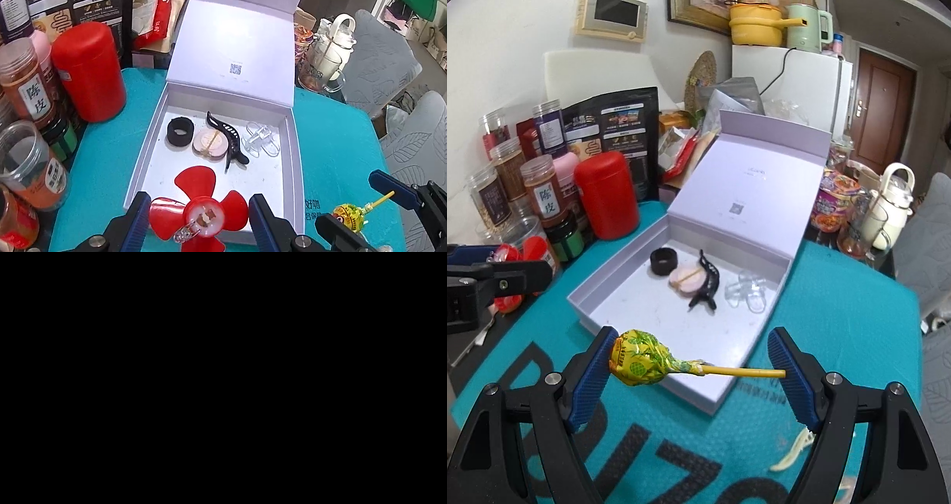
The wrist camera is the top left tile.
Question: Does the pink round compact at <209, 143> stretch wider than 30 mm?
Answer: yes

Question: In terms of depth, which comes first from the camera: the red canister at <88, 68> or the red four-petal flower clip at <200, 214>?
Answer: the red four-petal flower clip

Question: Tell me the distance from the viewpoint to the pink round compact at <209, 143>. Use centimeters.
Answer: about 35.2 cm

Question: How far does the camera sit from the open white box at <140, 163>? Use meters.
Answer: about 0.282 m

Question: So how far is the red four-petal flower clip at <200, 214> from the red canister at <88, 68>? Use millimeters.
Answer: about 279 mm

